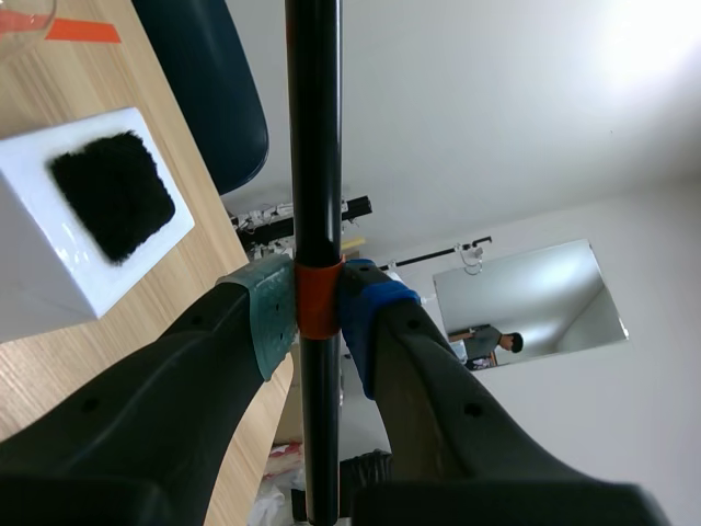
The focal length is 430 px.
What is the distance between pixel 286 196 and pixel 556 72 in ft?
4.03

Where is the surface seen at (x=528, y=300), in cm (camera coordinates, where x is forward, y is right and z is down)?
(249.9, 100.1, 23.4)

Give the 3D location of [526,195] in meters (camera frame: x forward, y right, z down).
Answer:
(2.359, 0.933, -0.359)

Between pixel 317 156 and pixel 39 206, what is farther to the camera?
pixel 39 206

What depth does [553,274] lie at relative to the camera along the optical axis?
2502 millimetres

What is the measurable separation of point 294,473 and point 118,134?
6.679 feet

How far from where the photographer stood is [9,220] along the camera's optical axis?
230 mm

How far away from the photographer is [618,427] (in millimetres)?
2157

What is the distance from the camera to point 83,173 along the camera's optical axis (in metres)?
0.27

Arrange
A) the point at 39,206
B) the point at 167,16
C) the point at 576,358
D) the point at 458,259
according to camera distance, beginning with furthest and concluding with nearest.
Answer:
1. the point at 458,259
2. the point at 576,358
3. the point at 167,16
4. the point at 39,206

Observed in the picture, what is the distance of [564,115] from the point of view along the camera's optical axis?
1807 mm

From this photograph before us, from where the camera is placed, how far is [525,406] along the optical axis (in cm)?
230.2

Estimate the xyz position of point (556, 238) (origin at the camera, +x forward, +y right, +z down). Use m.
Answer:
(2.541, 1.189, -0.133)

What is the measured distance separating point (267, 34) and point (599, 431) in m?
2.36

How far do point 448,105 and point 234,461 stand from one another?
1.53 meters

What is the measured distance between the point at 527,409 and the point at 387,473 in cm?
83.4

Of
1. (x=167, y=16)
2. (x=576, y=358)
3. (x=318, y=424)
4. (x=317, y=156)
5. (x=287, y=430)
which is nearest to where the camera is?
(x=317, y=156)

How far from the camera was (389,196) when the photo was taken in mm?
2157

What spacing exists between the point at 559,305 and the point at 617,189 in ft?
2.44

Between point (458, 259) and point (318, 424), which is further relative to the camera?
point (458, 259)

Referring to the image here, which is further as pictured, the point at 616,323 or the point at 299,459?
the point at 616,323

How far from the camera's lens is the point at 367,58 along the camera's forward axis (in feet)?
4.74

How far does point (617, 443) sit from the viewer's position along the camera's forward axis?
2.14 metres
